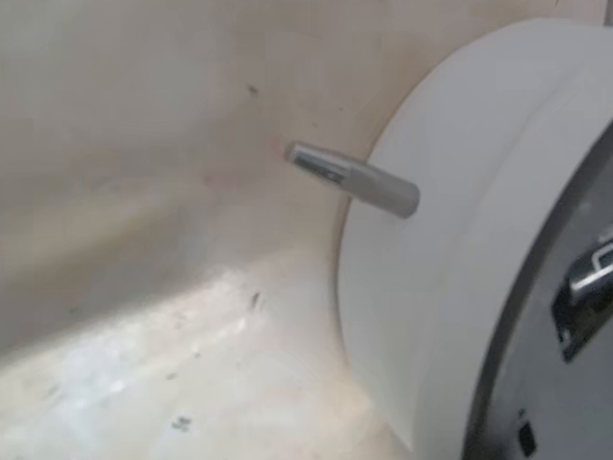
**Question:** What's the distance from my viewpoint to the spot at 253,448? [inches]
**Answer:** 5.4

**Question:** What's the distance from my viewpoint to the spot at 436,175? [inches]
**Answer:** 4.1

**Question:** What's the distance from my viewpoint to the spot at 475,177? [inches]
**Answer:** 3.8

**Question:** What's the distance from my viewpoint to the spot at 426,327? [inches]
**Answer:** 3.8

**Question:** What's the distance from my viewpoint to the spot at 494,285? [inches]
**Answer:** 3.3

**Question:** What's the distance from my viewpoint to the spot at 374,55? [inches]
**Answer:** 4.4

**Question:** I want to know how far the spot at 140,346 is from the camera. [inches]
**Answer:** 4.5

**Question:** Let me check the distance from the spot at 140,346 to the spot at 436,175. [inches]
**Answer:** 2.3

